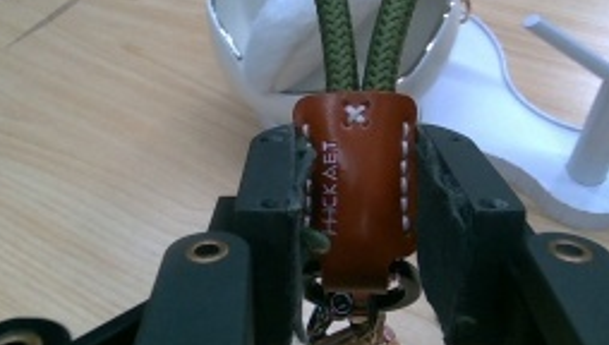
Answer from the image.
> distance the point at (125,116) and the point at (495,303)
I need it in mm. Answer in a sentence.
The segment joining the point at (125,116) and the point at (495,303) has a length of 313 mm.
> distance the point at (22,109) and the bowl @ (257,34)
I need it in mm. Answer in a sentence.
The segment joining the point at (22,109) and the bowl @ (257,34) has a length of 232 mm.
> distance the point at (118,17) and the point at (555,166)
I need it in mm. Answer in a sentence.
The segment joining the point at (118,17) and the point at (555,166) has a length of 343 mm.
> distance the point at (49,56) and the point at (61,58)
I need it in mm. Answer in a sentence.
The segment joining the point at (49,56) and the point at (61,58) has a length of 11 mm.
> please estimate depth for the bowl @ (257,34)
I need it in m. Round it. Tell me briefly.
The bowl @ (257,34) is at a depth of 0.21 m.
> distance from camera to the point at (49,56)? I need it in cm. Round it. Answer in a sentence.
The distance from the camera to the point at (49,56) is 40 cm.
